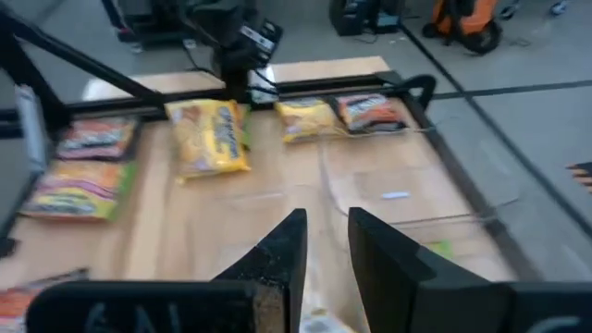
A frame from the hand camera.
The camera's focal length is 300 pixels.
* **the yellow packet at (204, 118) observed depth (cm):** 52.2
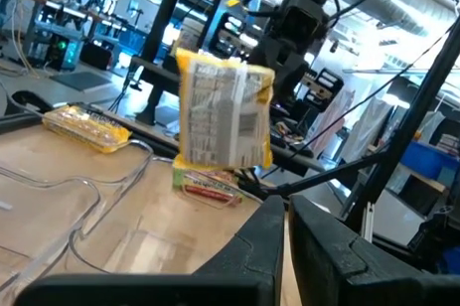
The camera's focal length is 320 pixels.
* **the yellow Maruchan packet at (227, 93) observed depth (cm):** 33.7
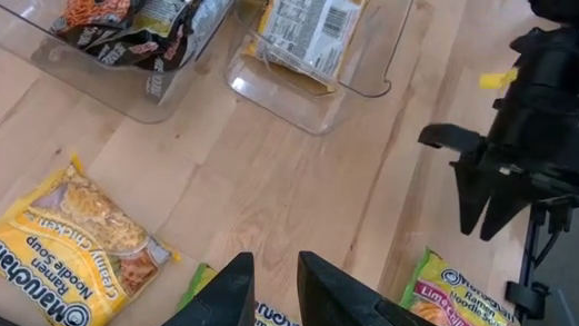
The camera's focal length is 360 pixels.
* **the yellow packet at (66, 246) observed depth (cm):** 29.5
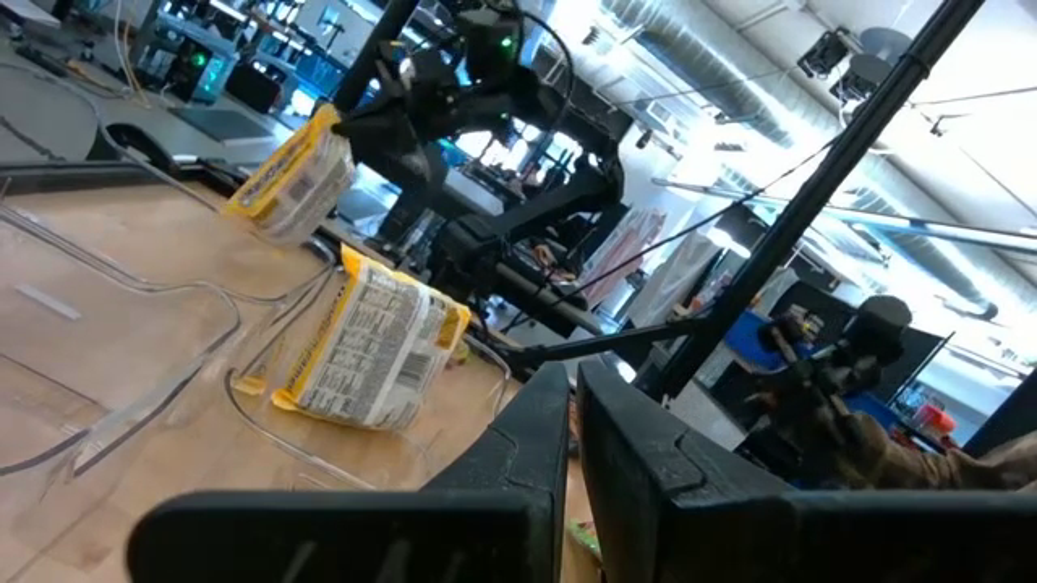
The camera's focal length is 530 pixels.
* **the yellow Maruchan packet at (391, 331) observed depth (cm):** 37.6
